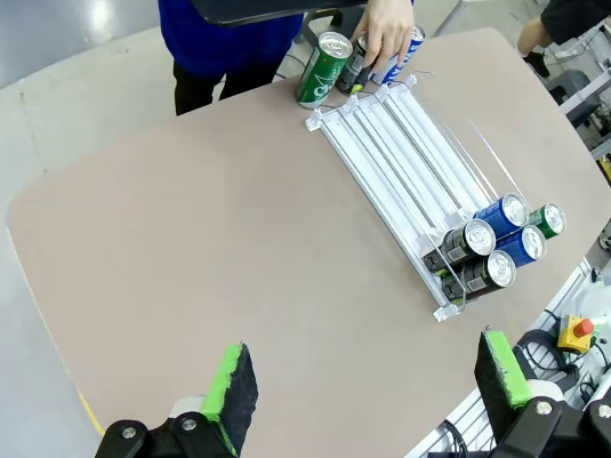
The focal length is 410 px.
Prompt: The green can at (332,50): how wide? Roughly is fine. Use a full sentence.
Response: A grasp on the green can at (332,50) requires a jaw opening of about 2 inches.

